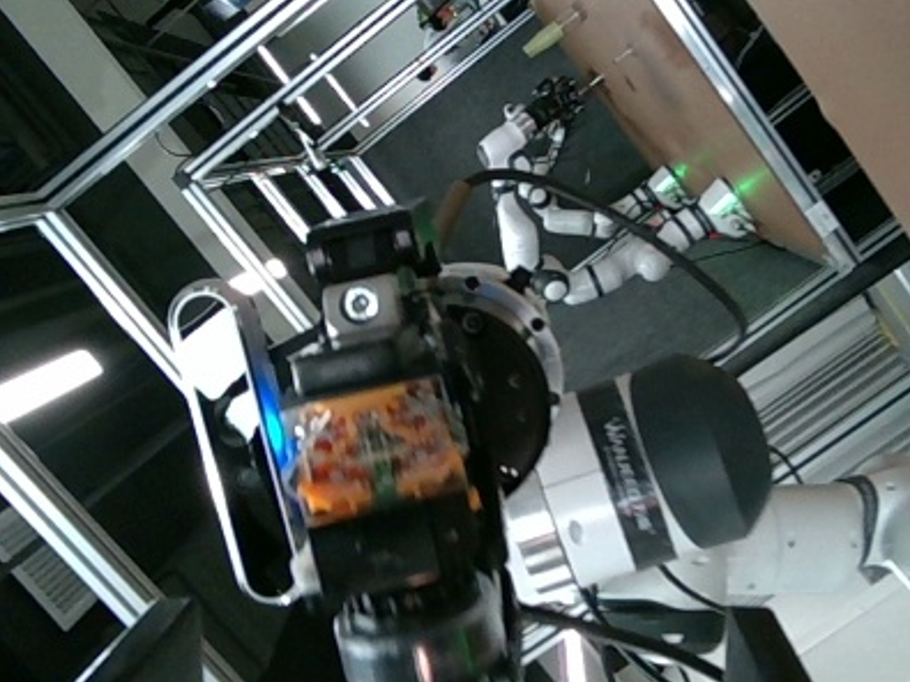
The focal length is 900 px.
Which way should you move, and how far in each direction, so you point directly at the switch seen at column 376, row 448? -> 3.1 centimeters to the left and 1.0 centimeters up to line up with the switch seen at column 376, row 448.
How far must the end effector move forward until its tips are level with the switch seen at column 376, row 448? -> 8.2 centimeters more.
